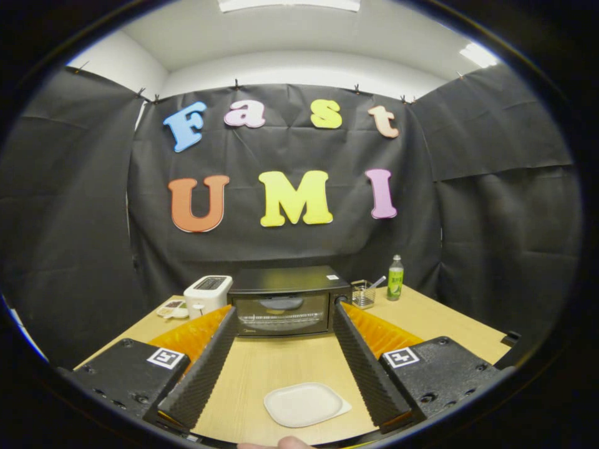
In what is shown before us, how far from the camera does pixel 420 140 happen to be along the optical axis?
1.07m

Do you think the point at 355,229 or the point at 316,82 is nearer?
the point at 355,229

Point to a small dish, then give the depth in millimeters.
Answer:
[172,308], 592 millimeters

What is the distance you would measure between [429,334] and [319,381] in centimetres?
35.6

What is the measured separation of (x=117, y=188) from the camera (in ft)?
2.36

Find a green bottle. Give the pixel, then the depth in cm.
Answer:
(395, 278), 69.9 cm

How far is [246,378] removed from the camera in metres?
0.32

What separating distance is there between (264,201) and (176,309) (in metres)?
0.67

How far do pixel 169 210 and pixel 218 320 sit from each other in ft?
3.19

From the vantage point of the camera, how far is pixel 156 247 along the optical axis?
83.1 cm

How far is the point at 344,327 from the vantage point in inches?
4.55

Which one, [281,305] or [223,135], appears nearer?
[281,305]

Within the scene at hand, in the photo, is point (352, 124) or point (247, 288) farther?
point (352, 124)

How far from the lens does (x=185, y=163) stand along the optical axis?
0.91 metres

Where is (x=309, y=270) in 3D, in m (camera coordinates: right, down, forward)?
(0.032, 0.171, 0.643)

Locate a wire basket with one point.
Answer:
[364,292]

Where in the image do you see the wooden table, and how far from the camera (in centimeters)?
(443,324), 44.4 centimeters

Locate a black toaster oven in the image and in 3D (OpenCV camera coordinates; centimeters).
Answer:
[284, 301], at (-3.5, 22.3, 48.1)

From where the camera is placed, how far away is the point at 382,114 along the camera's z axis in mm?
1085

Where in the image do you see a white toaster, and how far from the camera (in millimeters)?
(207, 292), 512 millimeters

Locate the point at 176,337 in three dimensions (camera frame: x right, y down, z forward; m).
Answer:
(-0.068, 0.072, 0.082)

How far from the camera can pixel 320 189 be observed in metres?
1.00

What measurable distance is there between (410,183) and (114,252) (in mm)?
1645
